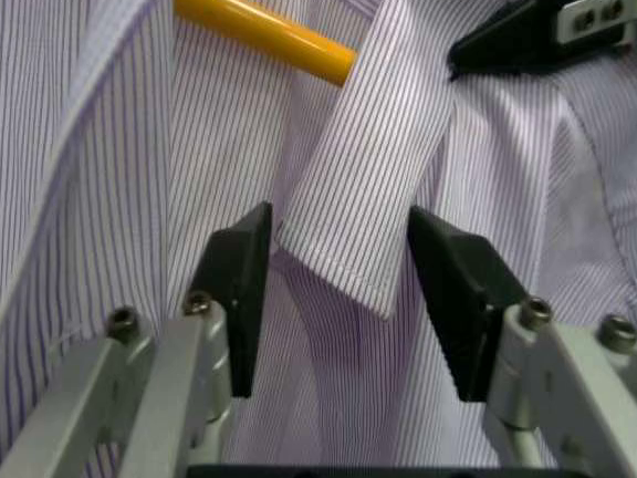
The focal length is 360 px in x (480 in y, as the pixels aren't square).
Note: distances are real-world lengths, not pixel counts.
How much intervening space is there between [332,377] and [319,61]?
107mm

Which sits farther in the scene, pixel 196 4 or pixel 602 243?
pixel 602 243

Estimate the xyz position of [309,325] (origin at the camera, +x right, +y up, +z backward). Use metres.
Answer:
(-0.005, -0.031, -0.171)

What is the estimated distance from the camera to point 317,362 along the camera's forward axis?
17.5cm

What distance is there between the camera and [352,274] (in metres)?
0.14

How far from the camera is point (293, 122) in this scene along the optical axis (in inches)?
6.26

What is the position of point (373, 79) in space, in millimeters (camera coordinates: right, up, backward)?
(22, 47, -143)

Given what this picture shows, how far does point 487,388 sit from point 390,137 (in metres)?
0.08

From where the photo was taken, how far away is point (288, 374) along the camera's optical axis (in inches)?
6.83

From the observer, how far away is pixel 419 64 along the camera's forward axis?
0.15m

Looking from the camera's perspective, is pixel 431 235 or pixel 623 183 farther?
pixel 623 183

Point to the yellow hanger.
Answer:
[260, 33]

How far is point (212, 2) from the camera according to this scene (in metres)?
0.14

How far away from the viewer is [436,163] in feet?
0.50

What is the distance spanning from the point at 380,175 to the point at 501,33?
63 mm

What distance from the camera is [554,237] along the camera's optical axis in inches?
6.83

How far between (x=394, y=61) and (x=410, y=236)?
5.3 centimetres
